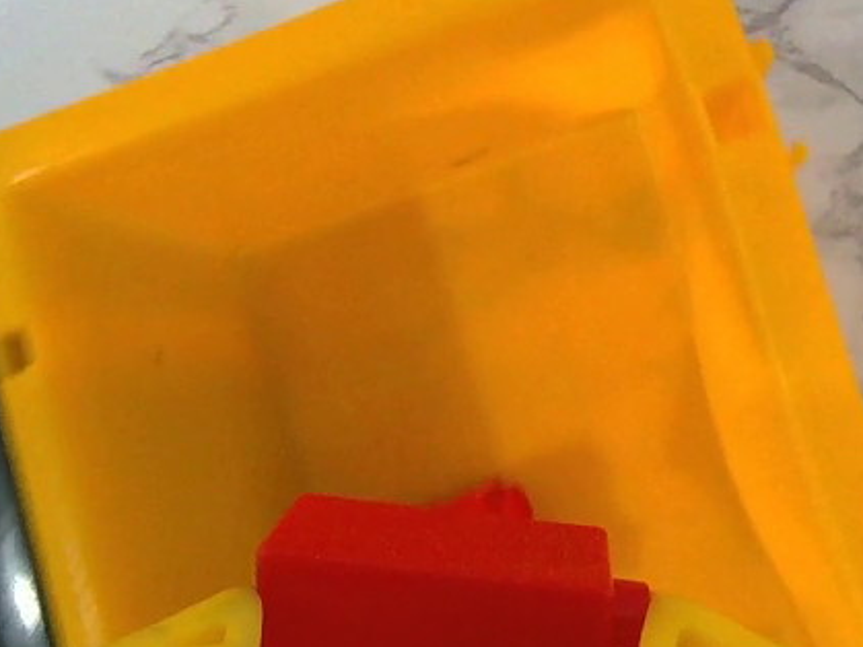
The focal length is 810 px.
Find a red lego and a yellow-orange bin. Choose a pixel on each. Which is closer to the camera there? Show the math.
Red lego: at (439, 645), depth ≈ 8.2 cm
Yellow-orange bin: at (458, 229), depth ≈ 18.7 cm
Compare the depths: 8.2 < 18.7
Closer to the camera: red lego
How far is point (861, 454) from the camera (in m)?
0.102
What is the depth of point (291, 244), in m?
0.195
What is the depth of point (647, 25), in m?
0.115
